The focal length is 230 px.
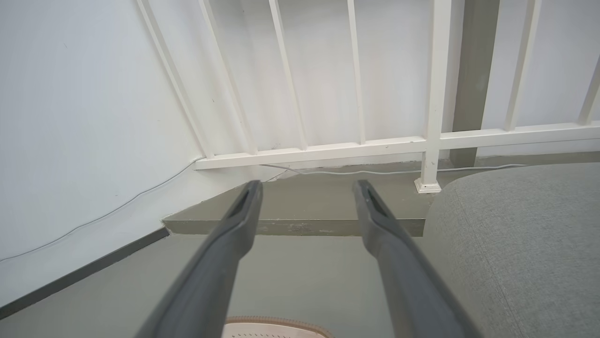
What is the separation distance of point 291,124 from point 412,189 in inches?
21.70

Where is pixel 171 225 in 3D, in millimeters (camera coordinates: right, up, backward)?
(-523, -235, -929)

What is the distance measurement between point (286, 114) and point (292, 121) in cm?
3.7

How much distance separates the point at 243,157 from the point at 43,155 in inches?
23.86

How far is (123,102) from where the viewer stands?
2.402 ft

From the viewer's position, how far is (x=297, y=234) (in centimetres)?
78.8

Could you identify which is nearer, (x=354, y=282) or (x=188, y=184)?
(x=354, y=282)

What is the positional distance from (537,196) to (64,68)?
1.102 meters

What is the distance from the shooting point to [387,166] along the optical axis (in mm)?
913

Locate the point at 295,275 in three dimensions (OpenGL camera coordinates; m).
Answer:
(-0.014, -0.311, -0.662)

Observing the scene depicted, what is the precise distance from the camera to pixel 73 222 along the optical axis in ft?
2.505

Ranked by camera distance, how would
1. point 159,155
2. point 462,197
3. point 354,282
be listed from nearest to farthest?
point 462,197 < point 354,282 < point 159,155

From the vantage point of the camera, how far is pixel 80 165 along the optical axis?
72.5 cm

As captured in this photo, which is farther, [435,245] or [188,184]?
[188,184]

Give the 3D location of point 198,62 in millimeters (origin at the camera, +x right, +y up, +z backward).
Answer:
(-358, 374, -807)

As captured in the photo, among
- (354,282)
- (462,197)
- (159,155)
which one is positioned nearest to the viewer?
(462,197)

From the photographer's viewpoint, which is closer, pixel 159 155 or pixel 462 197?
pixel 462 197

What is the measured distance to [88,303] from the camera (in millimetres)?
721

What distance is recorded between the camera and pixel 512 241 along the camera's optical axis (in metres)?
0.264

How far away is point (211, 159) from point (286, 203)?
1.104ft

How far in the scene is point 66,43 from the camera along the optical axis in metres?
0.615

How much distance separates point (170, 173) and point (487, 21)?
45.82 inches

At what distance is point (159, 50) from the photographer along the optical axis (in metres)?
0.720
